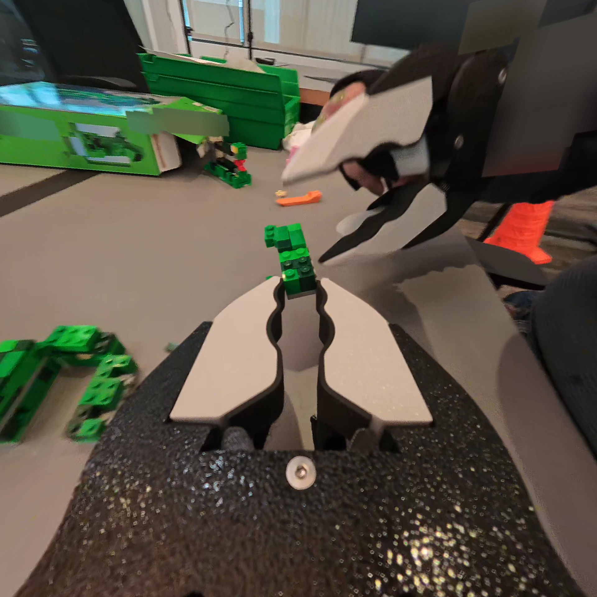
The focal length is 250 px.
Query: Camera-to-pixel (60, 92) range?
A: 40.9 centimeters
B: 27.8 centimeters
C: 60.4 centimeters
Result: A
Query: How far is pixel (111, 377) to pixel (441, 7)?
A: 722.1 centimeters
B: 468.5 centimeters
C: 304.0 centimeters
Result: C
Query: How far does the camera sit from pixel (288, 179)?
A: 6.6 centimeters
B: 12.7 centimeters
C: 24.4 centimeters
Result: B
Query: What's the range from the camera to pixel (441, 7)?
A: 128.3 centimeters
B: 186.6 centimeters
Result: B
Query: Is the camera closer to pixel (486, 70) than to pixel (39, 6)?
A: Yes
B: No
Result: A
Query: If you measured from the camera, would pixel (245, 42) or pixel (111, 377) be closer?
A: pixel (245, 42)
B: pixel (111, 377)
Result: B
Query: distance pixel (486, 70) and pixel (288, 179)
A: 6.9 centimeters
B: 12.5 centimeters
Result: B
